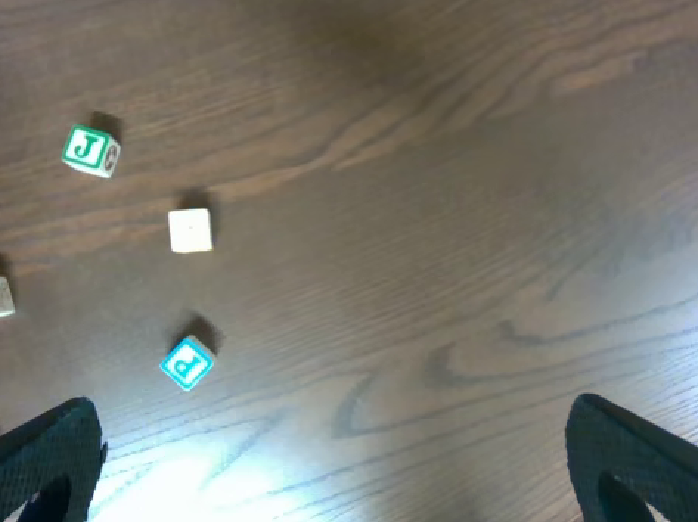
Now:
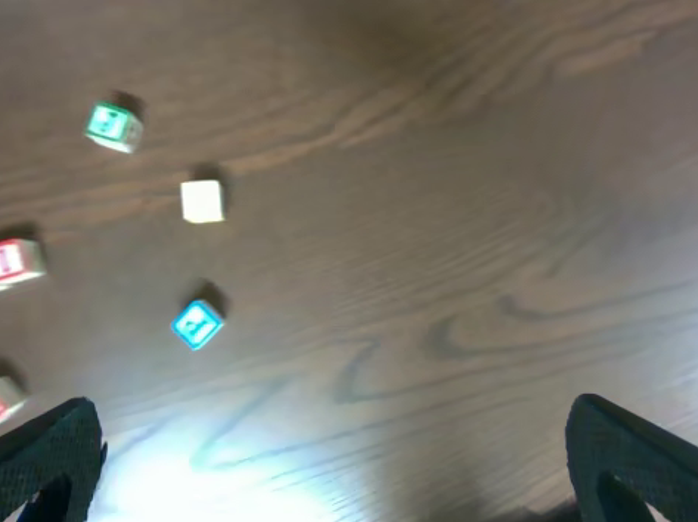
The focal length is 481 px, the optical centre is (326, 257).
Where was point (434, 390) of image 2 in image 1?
[435, 420]
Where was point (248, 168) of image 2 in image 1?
[238, 194]
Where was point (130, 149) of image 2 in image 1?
[110, 174]
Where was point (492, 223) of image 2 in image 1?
[490, 246]
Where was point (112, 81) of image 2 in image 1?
[91, 100]
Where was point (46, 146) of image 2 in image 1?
[16, 172]
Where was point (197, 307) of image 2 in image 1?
[187, 345]
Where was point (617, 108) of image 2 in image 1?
[612, 127]
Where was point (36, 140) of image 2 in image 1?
[4, 166]
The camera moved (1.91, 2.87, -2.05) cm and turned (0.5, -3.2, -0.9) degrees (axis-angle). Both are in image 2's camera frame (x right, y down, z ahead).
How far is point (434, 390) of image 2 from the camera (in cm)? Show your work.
Same point in image 1: (435, 420)
Lens distortion: small
Without the rotation = (435, 420) rotated by (-0.5, 3.2, 0.9) degrees = (461, 429)
Disparity in y = 429 - 390 = 39 px
Pixels from centre = 429 - 257 = 172 px
Depth = (focal length * move down - pixels from centre * move ahead) / disparity = (481 * 2.87 - 172 * (-2.05)) / 39 = (1380.47 - (-352.6)) / 39 = 1733.07 / 39 = 44.4 cm
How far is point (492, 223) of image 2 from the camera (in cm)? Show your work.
Same point in image 1: (490, 246)
Lens distortion: small
Without the rotation = (490, 246) rotated by (-0.5, 3.2, 0.9) degrees = (521, 253)
Disparity in y = 253 - 223 = 30 px
Pixels from centre = 253 - 257 = -4 px
Depth = (focal length * move down - pixels from centre * move ahead) / disparity = (481 * 2.87 - (-4) * (-2.05)) / 30 = (1380.47 - 8.2) / 30 = 1372.27 / 30 = 45.7 cm
